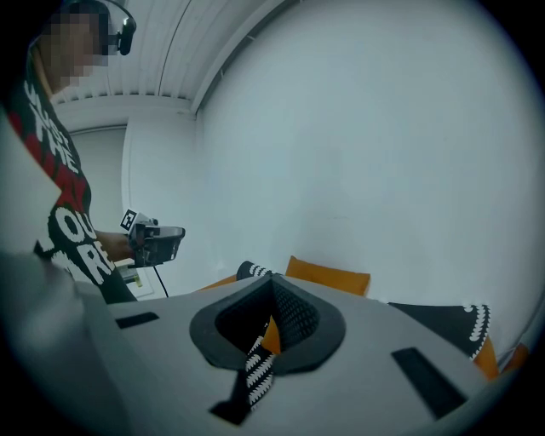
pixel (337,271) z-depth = 49.0 cm.
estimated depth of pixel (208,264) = 146.0 cm.
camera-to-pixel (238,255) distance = 101.6 cm.
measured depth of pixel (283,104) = 56.7 cm.
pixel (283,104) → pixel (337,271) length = 87.4 cm.
